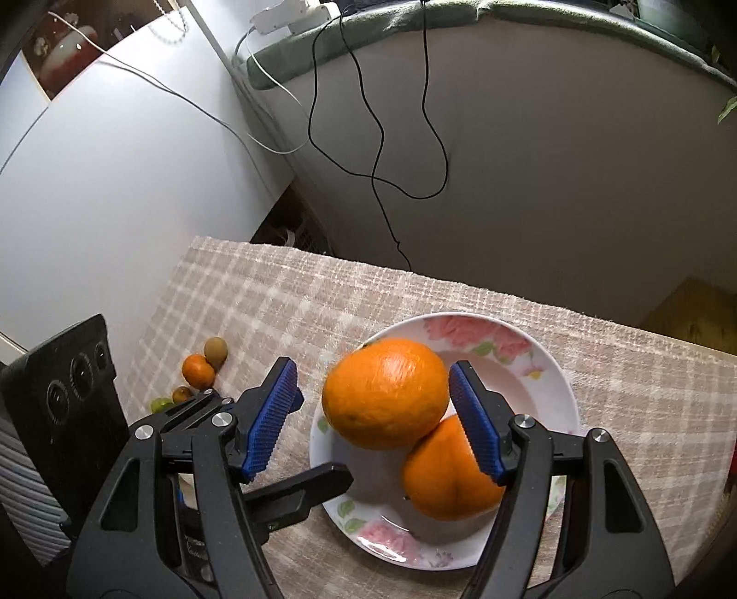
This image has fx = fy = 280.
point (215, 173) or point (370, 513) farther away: point (215, 173)
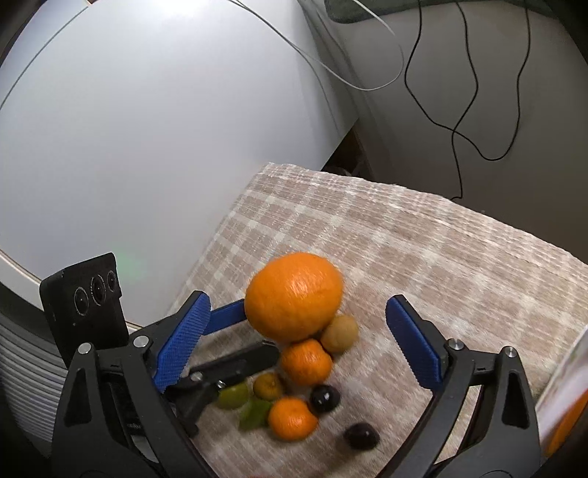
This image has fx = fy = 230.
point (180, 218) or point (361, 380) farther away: point (180, 218)
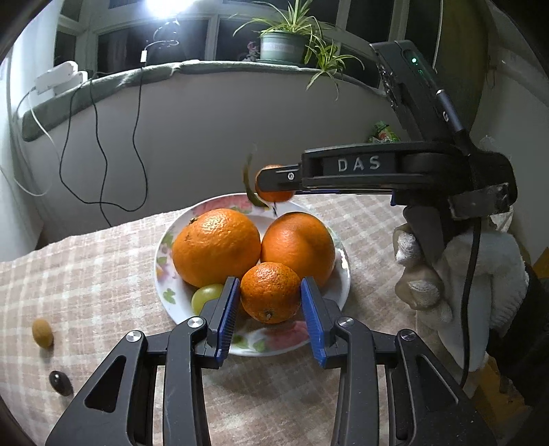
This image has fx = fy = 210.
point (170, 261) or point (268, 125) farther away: point (268, 125)
